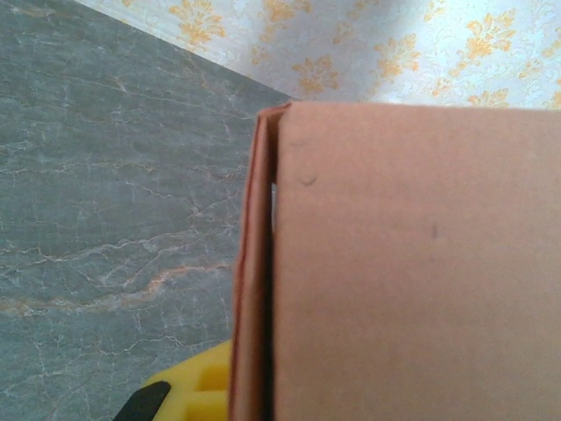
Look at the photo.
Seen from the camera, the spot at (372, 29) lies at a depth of 14 in.
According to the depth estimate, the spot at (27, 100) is 10 in from the camera.
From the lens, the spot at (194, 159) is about 12 in away.
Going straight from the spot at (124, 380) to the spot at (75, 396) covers 1 in.
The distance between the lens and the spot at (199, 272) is 10 in.
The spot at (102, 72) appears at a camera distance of 12 in.
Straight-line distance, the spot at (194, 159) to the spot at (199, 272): 4 in.
